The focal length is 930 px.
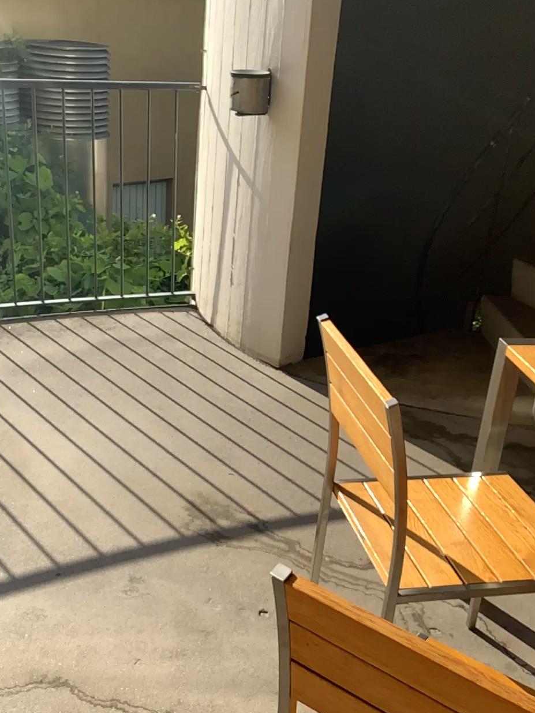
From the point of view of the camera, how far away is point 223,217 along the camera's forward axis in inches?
164

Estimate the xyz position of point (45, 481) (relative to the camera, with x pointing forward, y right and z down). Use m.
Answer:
(2.90, -0.70, 0.40)

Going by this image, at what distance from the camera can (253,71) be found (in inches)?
148

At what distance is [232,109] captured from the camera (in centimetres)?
397

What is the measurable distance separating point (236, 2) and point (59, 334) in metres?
1.56

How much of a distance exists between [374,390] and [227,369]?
190 cm

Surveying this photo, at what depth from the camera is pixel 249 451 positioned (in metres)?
3.19

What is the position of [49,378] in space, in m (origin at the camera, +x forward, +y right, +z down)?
(3.62, -0.85, 0.09)

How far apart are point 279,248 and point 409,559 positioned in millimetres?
2116

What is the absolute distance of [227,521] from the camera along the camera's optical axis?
9.12 ft

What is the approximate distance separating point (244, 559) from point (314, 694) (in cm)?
146

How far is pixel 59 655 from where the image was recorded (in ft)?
7.02

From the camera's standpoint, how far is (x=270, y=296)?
388cm

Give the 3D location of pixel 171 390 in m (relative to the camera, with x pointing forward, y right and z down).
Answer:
(3.61, -0.38, 0.14)

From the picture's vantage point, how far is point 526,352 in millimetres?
2201

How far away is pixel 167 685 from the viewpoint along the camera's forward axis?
2077 millimetres
